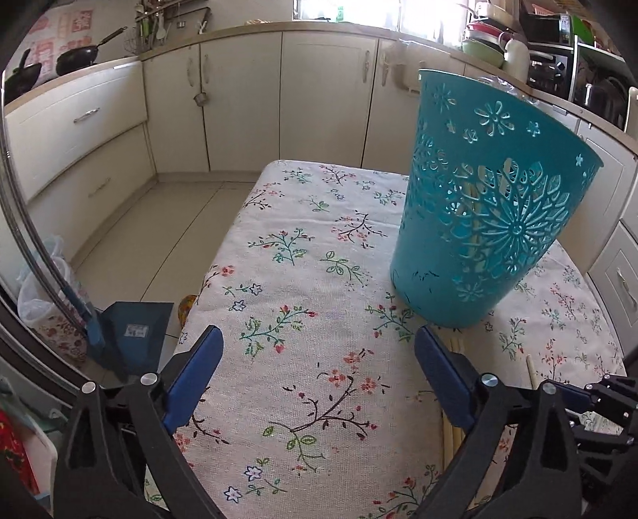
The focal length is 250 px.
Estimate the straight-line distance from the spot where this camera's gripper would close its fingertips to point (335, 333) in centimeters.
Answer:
3.3

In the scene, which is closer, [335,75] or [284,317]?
[284,317]

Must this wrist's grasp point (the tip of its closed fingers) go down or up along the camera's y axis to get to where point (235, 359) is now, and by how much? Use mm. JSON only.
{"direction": "down", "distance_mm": 27}

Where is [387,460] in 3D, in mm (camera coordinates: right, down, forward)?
(38, 110, 97)

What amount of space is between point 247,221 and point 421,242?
0.162 metres

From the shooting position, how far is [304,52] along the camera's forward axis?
697 millimetres

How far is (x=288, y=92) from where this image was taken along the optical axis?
824 millimetres

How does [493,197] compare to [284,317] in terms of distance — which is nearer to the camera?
[493,197]

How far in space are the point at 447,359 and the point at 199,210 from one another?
1115mm

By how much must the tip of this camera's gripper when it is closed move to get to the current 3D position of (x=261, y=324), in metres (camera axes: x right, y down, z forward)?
(-0.037, 0.009, 0.026)

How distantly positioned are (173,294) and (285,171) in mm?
596

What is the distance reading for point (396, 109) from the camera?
827 millimetres

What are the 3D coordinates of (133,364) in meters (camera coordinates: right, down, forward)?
(-0.476, 0.270, 0.458)

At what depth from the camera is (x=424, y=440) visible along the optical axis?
0.344ft

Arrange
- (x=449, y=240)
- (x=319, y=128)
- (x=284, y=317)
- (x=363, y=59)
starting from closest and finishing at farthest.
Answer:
(x=449, y=240) → (x=284, y=317) → (x=363, y=59) → (x=319, y=128)

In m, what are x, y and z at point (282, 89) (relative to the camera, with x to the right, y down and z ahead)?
(-0.143, -0.689, 0.816)

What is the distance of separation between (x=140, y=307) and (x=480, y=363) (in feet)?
2.656

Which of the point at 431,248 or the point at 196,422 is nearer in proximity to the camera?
the point at 196,422

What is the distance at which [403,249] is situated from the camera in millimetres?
170

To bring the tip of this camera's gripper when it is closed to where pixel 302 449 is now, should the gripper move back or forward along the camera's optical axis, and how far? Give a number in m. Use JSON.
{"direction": "back", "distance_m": 0.029}

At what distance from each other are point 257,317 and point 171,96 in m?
1.215

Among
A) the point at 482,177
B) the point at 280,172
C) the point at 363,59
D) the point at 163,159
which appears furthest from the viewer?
the point at 163,159

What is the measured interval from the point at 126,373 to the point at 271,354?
0.582m

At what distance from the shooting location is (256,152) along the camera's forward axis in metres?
1.032

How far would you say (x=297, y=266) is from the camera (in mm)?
198

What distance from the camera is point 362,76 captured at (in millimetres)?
750

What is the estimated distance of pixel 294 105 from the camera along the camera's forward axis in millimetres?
864
